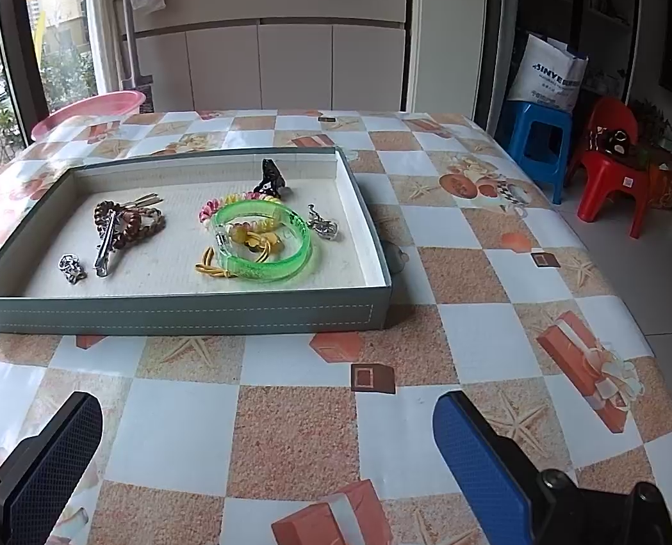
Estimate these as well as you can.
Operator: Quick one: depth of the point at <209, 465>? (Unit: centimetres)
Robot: Its depth is about 16.8 centimetres.
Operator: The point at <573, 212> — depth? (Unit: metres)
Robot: The camera is 1.619 metres from the point at <573, 212>.
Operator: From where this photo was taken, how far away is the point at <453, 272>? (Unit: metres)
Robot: 0.298 metres.
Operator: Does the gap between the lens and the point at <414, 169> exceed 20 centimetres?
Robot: yes
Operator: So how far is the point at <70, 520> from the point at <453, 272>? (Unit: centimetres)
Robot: Estimated: 29.8 centimetres.
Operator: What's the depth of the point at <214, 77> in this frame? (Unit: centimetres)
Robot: Its depth is about 140.6 centimetres.
